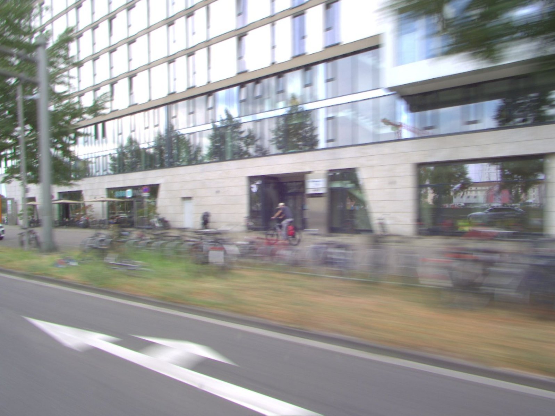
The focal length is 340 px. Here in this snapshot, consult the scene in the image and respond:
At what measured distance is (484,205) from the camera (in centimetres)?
1592

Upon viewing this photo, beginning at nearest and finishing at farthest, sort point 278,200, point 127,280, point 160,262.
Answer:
1. point 127,280
2. point 160,262
3. point 278,200

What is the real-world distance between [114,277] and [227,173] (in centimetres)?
1757

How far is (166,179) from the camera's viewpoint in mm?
28575

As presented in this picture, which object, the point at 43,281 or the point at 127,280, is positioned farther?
the point at 43,281

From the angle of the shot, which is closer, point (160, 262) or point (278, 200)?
point (160, 262)

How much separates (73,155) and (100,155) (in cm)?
1810

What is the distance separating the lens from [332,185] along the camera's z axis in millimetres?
20441

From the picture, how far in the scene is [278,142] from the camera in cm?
2236

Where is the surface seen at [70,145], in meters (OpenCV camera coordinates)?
(-11.67, -3.41, 19.78)

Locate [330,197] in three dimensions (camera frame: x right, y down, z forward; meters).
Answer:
(3.18, -0.60, 20.17)

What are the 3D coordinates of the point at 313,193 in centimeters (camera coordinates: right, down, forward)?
(212, -78, 1981)

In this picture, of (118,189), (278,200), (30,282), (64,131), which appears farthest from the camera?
(118,189)

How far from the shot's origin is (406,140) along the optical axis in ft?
57.3

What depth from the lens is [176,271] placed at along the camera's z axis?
801 cm

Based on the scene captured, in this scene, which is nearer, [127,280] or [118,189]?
[127,280]

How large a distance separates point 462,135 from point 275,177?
1227 centimetres

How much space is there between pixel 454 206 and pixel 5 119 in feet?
86.2

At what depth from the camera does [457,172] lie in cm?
1659

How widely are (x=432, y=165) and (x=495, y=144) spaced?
9.50 ft

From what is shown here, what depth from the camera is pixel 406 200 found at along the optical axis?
17.5m

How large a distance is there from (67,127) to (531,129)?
70.9ft

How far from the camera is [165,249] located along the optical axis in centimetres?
1019
